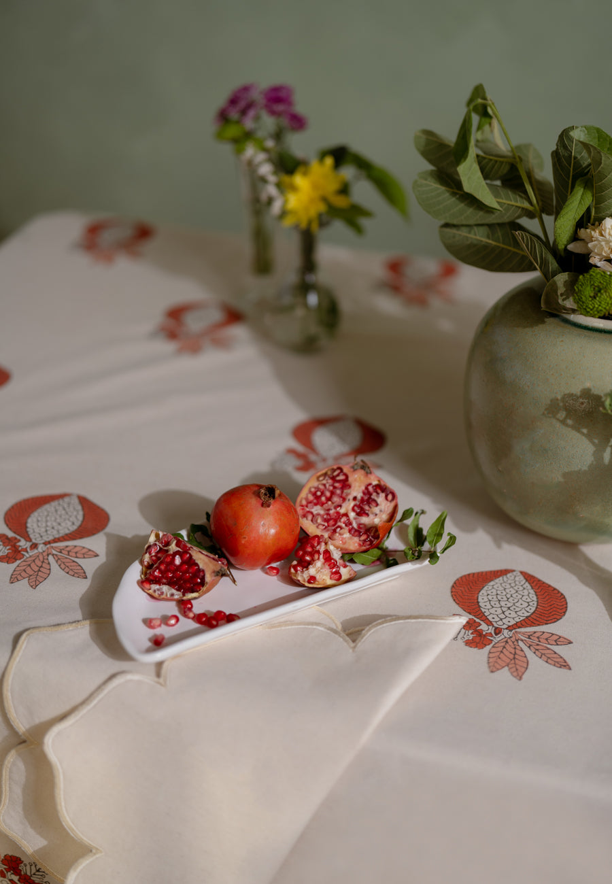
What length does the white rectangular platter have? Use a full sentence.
In the real world, the longest dimension of the white rectangular platter is about 0.261 meters.
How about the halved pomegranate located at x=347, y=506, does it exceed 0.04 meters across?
yes
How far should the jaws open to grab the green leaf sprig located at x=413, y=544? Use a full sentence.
The estimated width of the green leaf sprig located at x=413, y=544 is 0.042 meters.
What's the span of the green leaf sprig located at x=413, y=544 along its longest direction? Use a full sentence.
The true length of the green leaf sprig located at x=413, y=544, not its pixel size, is 0.094 meters.
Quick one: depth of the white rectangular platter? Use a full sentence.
The camera's distance to the white rectangular platter comes out to 0.888 meters.
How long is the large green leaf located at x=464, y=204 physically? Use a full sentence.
The span of the large green leaf located at x=464, y=204 along its longest direction is 0.104 meters.
